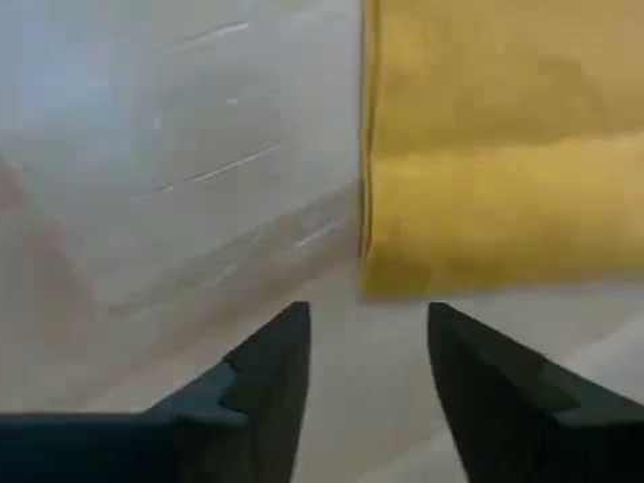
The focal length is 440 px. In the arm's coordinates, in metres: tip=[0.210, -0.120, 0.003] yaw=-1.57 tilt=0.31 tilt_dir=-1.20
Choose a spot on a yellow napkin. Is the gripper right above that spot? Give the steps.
Yellow napkin: at (560, 113)
Spot straight below the gripper: (341, 294)
Error right in the image ≈ 0.069 m
Error up in the image ≈ 0.052 m
Image right, in the arm's axes = (cos(yaw), sin(yaw)) = (cos(-1.57), sin(-1.57)) = (0.001, -1.000)
Image up, in the arm's axes = (-sin(yaw), cos(yaw)) = (1.000, 0.001)
Move = error right * image right + error up * image up = 0.069 * (0.001, -1.000) + 0.052 * (1.000, 0.001) = (0.052, -0.069) m
Target = tip + move = (0.210, -0.120) + (0.052, -0.069) = (0.262, -0.189) m
Distance to move = sqrt(0.052^2 + (-0.069)^2) = 0.086 m
Lined up (within 0.02 m)? 0.086 >= 0.02, so no
